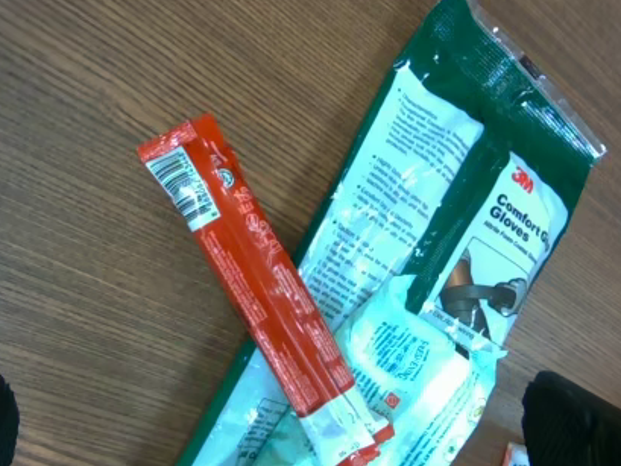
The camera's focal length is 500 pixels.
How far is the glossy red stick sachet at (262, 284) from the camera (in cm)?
19.7
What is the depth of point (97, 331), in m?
0.19
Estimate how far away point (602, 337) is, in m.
0.30
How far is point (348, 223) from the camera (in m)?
0.21
